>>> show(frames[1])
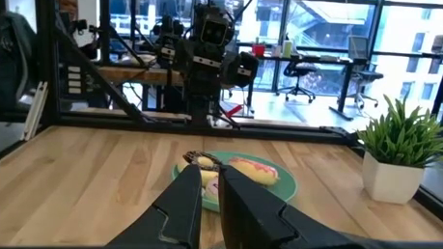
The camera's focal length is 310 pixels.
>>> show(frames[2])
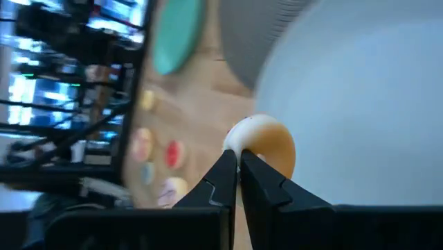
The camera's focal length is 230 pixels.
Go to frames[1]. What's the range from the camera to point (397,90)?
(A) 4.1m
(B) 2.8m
A
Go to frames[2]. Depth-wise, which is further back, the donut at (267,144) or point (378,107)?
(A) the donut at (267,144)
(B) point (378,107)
B
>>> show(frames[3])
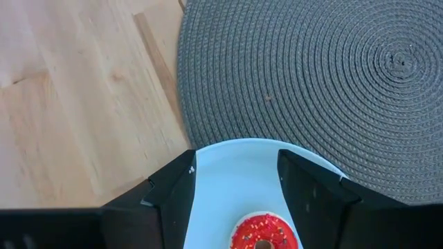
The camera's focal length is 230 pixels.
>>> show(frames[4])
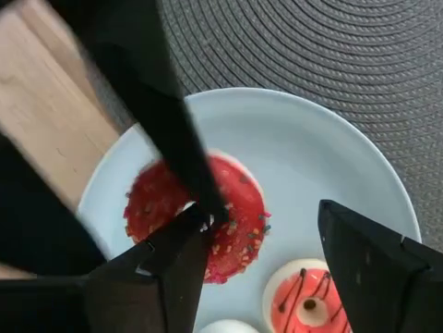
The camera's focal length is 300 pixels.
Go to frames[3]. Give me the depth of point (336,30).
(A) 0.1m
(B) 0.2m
B
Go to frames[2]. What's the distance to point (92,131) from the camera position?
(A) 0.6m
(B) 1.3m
A
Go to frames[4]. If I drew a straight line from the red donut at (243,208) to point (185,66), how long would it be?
0.1m
